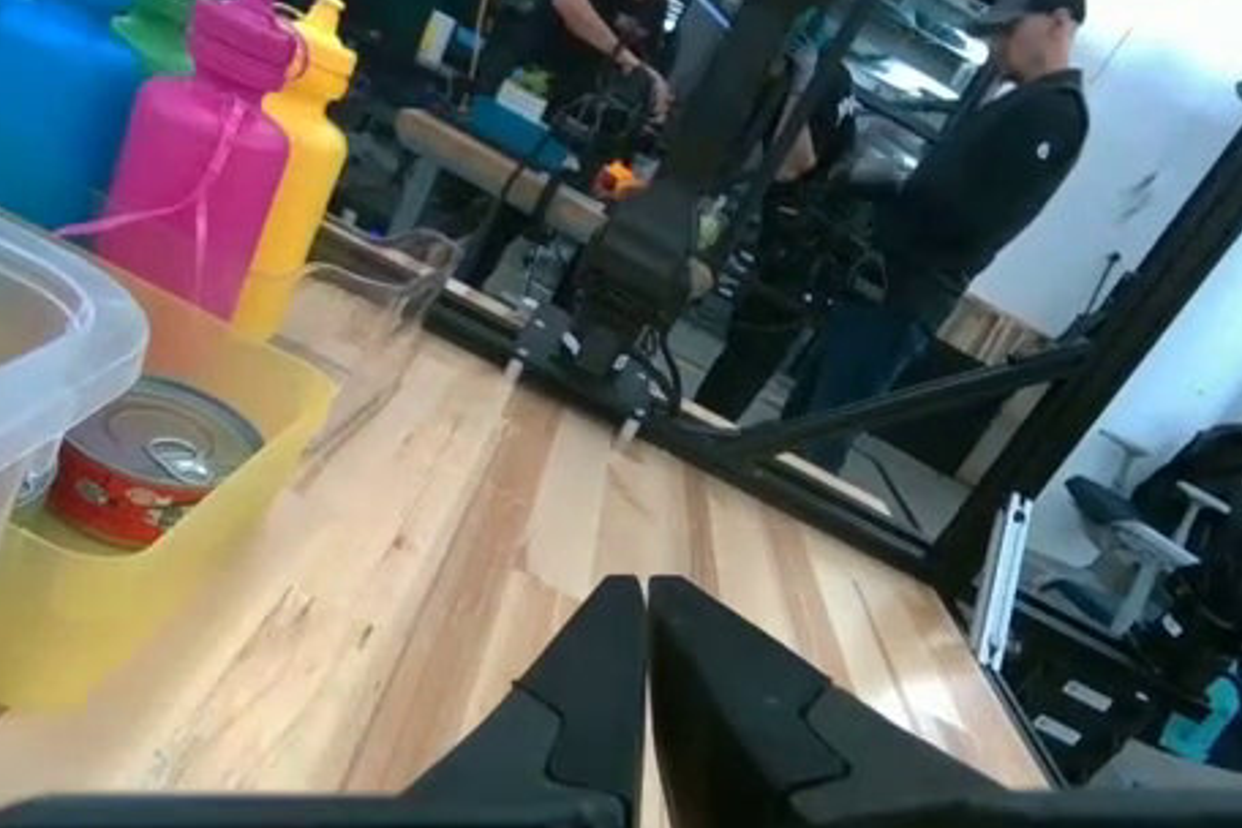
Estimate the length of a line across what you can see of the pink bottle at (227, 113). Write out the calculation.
Physical span ≈ 13.7 cm
Edge pixels: (149, 280), (274, 14)
Span in pixels = sqrt((274 - 149)^2 + (280 - 14)^2) = 294 px
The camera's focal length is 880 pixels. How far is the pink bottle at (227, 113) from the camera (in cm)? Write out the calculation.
Distance = focal length * physical span / span in pixels = 880 * 13.7 / 294 = 41.0 cm
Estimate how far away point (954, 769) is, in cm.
6.2
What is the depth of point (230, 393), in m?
0.403
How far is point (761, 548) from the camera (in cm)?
66.6
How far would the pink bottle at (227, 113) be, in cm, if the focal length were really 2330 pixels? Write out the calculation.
Distance = focal length * physical span / span in pixels = 2330 * 13.7 / 294 = 108.6 cm
